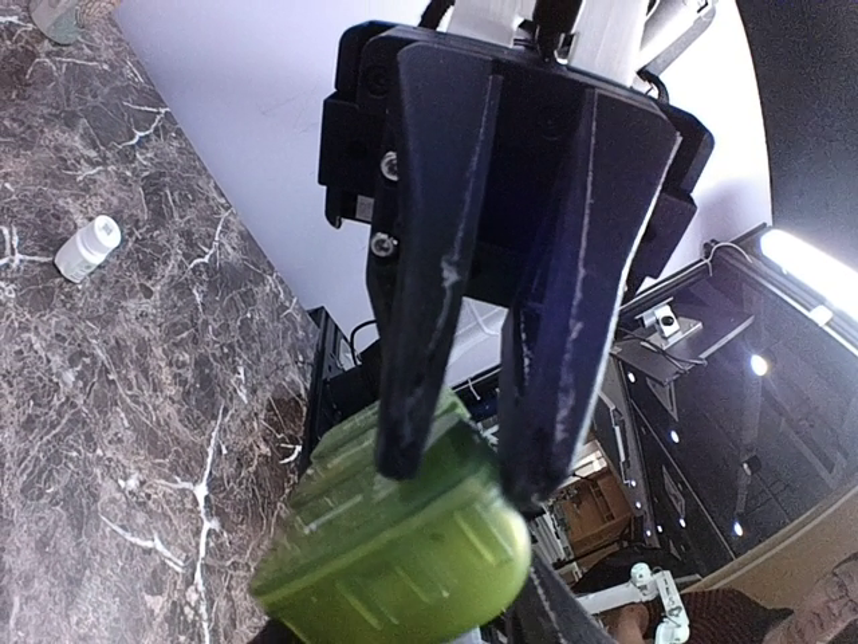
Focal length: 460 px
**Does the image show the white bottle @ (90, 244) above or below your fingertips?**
above

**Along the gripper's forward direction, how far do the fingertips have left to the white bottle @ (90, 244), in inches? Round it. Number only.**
7

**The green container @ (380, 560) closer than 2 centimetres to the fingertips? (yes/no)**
no

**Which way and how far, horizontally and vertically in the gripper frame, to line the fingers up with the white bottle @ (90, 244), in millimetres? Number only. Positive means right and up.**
(-225, 33)

